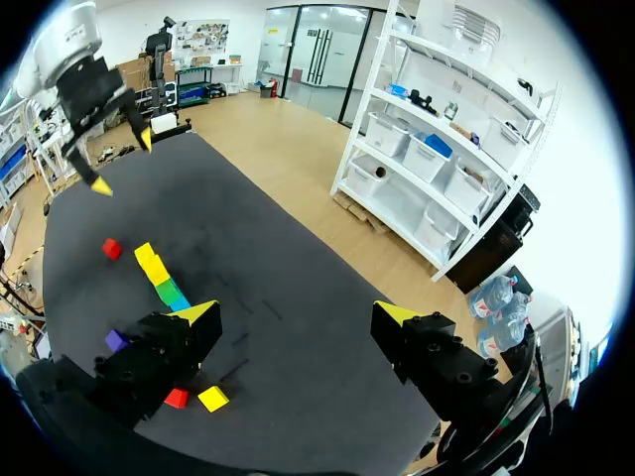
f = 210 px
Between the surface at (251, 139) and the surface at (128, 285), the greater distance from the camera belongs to the surface at (251, 139).
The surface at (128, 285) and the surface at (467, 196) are 152cm apart.
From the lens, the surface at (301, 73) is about 290cm away.
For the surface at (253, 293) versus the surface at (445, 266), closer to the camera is the surface at (253, 293).
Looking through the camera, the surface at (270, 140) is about 221cm away.
